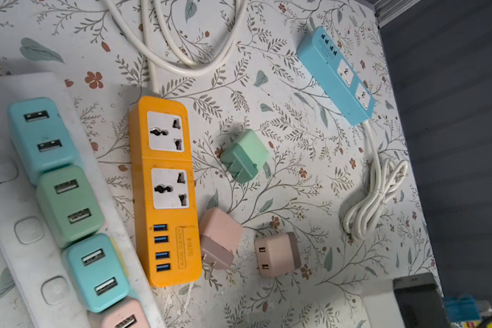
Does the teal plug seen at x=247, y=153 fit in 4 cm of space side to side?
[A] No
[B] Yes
[A] No
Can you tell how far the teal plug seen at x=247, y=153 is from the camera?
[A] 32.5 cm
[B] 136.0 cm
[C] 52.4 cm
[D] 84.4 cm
[A] 32.5 cm
